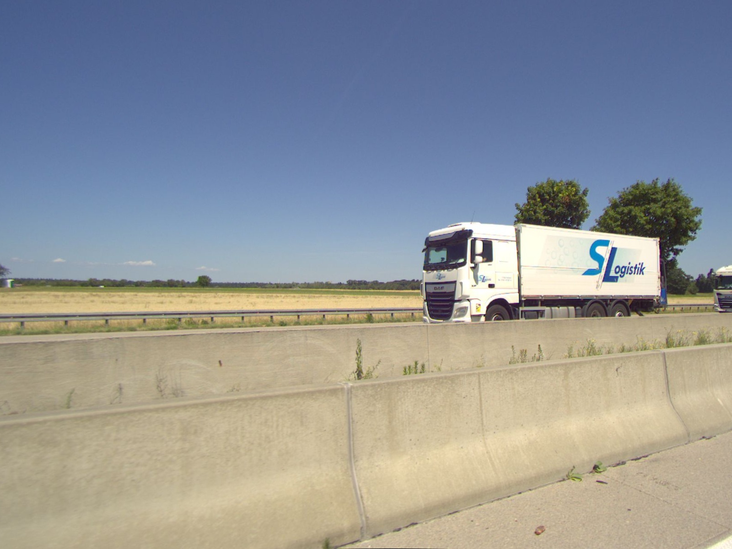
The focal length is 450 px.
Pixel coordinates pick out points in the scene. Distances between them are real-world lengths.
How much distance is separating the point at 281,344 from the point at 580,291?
13.8 metres

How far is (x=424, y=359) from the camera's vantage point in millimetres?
5615

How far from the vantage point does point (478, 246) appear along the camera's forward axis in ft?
54.7

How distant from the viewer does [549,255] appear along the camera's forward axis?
49.2 ft

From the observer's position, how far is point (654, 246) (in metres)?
17.9

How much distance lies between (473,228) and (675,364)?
11256 millimetres

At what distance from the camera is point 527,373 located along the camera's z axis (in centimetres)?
353

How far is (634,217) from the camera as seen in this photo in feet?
126

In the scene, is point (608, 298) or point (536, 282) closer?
point (536, 282)

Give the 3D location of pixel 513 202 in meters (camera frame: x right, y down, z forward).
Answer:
(12.08, -5.63, 36.24)

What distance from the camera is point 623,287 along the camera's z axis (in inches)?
662

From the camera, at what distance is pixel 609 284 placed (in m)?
16.4

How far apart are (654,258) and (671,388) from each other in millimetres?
16157

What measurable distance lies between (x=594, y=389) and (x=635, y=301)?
15.8 m

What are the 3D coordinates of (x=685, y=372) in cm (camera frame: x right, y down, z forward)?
(340, 100, 457)

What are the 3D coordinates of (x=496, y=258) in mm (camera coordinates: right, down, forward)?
(4285, -497, 14508)

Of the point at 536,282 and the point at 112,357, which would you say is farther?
the point at 536,282

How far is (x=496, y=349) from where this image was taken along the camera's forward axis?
6240mm

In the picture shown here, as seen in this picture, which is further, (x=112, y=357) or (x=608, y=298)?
(x=608, y=298)

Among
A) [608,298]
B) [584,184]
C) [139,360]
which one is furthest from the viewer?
[584,184]

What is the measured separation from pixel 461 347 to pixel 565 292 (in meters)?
10.8

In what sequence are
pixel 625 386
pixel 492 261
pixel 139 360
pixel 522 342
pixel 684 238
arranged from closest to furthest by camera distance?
pixel 625 386 → pixel 139 360 → pixel 522 342 → pixel 492 261 → pixel 684 238

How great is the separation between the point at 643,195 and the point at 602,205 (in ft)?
13.8
